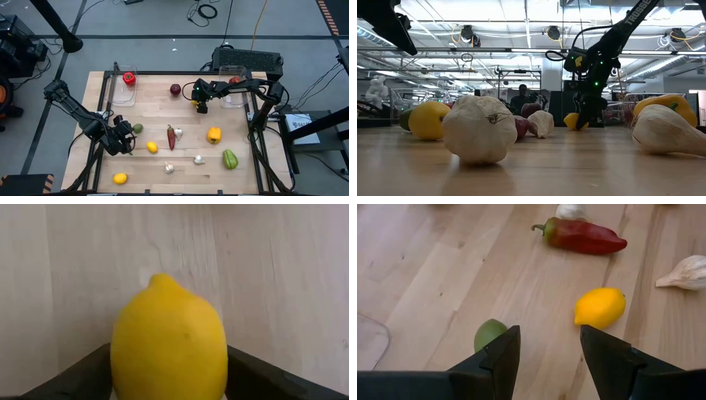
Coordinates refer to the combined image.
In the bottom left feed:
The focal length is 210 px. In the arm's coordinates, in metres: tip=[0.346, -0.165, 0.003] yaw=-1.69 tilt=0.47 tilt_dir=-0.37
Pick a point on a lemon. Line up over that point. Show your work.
Lemon: pixel (169, 354)
Where the gripper would land: (167, 351)
Error right in the image ≈ -0.007 m
Error up in the image ≈ 0.002 m
Image right, in the arm's axes = (cos(yaw), sin(yaw)) = (cos(-1.69), sin(-1.69)) = (-0.119, -0.993)
Image up, in the arm's axes = (-sin(yaw), cos(yaw)) = (0.993, -0.119)
Move = error right × image right + error up × image up = -0.007 × (-0.119, -0.993) + 0.002 × (0.993, -0.119) = (0.003, 0.007) m
Target = tip + move = (0.346, -0.165) + (0.003, 0.007) = (0.349, -0.158) m
Length of the move = √(0.003² + 0.007²) = 0.008 m
Lined up before the move (within 0.02 m)? 0.008 < 0.02, so yes
